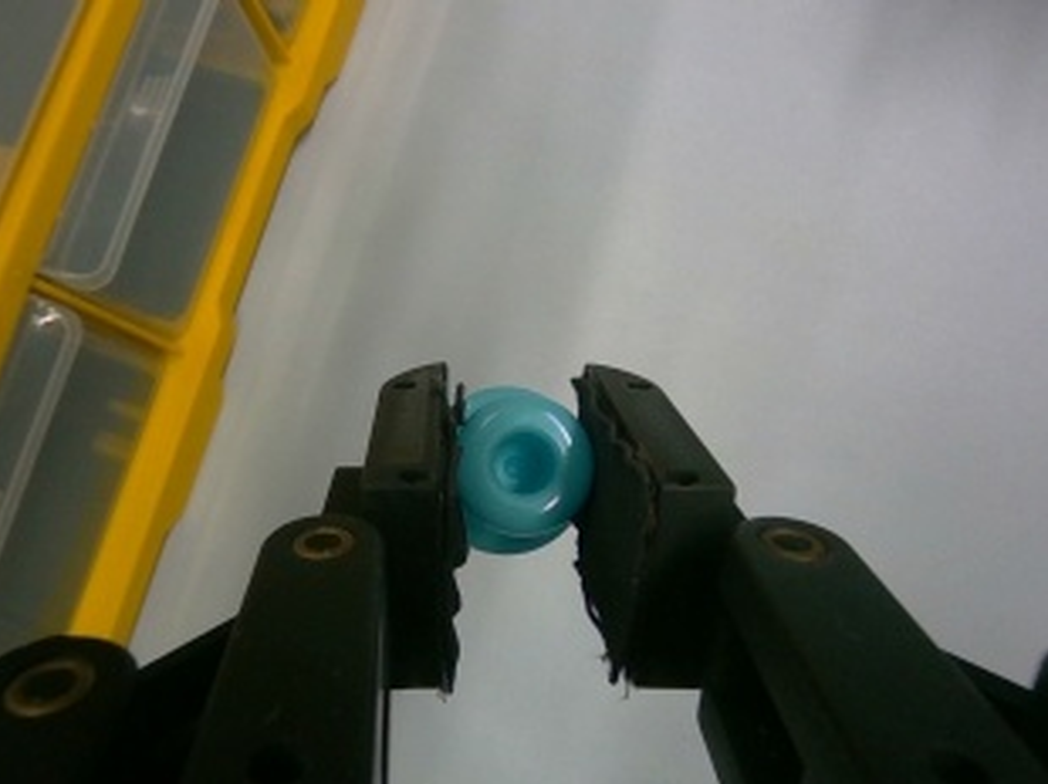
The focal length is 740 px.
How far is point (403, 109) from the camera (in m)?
0.303
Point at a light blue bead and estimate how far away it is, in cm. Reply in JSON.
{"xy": [529, 464], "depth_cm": 9.8}
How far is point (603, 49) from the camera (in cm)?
29.6
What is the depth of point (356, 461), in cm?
28.1
